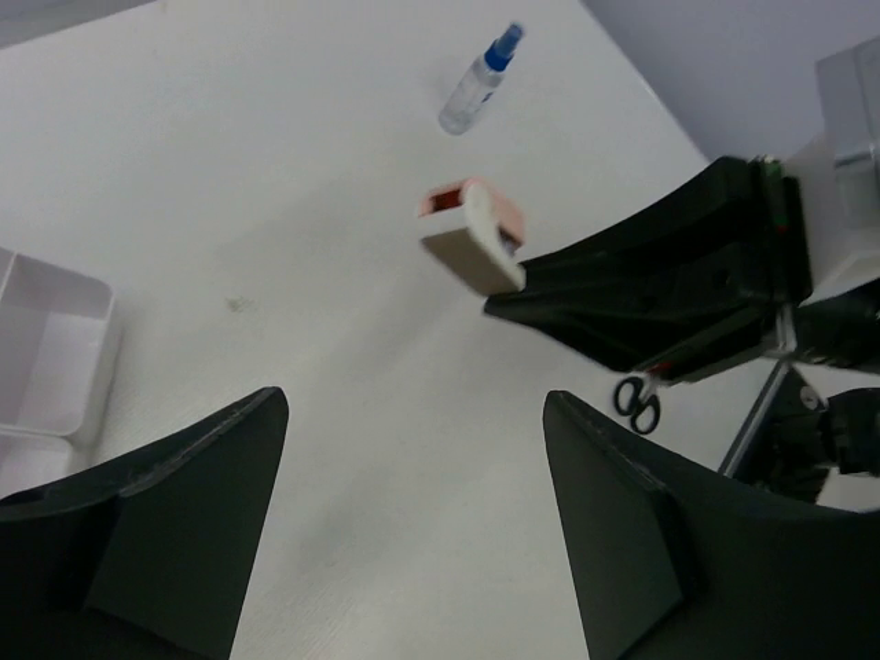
* **L/R of the small pink-and-white stapler w.r.t. gripper:** right
* **remaining TCP advance to the small pink-and-white stapler (centimeters):** 10
